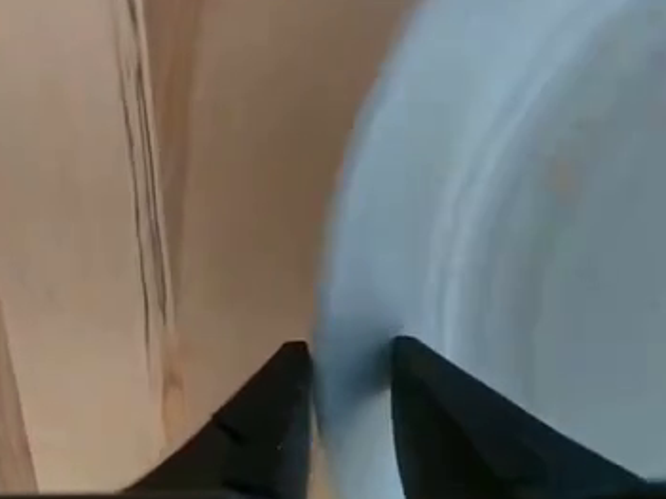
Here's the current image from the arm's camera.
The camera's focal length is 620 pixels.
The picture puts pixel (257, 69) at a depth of 4.3 inches.
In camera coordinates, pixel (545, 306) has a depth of 4.2 inches.
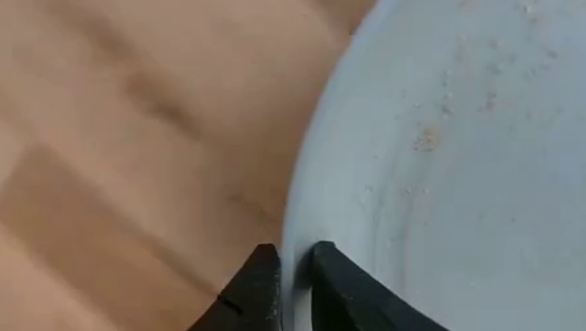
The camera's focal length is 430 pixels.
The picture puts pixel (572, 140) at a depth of 4.7 inches.
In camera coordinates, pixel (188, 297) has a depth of 5.8 inches.
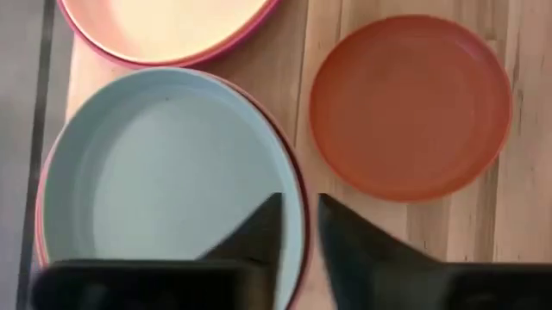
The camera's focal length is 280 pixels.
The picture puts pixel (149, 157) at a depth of 7.8 inches.
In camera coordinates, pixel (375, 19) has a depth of 12.9 inches.
